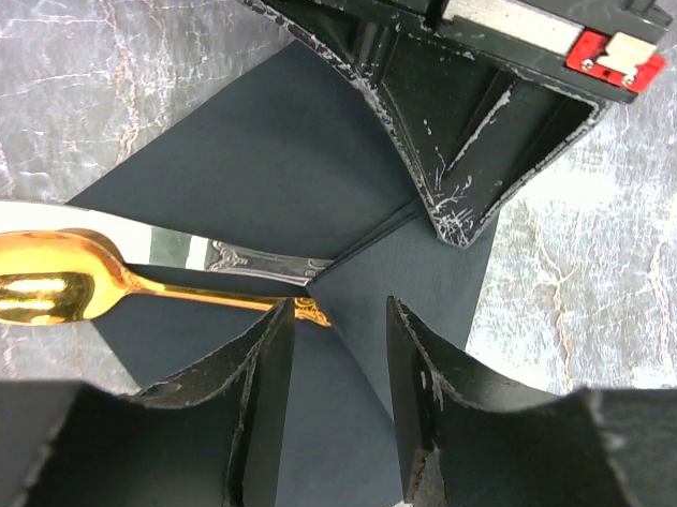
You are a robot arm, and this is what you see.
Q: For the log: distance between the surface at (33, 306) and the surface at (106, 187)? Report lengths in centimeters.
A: 5.7
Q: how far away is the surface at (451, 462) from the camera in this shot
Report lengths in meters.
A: 0.064
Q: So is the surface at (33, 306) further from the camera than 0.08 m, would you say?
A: yes
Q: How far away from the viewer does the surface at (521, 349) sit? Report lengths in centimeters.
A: 19.1
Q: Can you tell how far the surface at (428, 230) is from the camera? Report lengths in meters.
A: 0.184
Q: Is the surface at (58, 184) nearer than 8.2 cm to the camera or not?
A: no
